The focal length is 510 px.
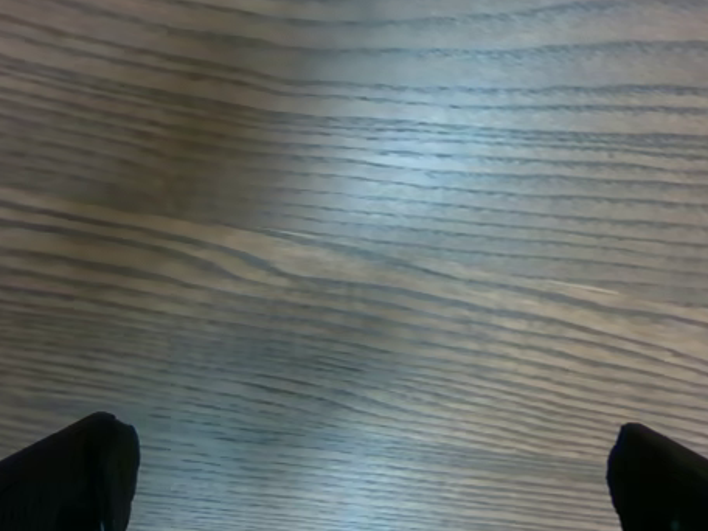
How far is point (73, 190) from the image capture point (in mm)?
168

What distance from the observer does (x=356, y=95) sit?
0.558 ft

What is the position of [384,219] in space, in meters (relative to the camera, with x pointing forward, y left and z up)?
(0.180, -0.011, 0.016)

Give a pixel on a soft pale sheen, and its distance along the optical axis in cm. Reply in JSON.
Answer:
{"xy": [413, 159], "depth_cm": 17.6}

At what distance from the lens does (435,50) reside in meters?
0.170

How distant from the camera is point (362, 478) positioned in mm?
200

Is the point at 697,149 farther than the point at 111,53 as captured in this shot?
Yes

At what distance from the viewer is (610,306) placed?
0.195m

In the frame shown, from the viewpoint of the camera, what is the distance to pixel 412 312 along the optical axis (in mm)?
188

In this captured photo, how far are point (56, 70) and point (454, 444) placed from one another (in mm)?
193

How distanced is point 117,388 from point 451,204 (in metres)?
0.137

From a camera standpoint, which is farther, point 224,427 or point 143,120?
point 224,427

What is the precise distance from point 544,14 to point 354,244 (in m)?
0.102

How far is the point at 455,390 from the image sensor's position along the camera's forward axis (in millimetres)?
196

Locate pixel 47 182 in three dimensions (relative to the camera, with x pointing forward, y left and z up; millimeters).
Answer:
(167, 100, 27)

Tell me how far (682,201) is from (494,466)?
0.128 metres

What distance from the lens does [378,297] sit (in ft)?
0.608
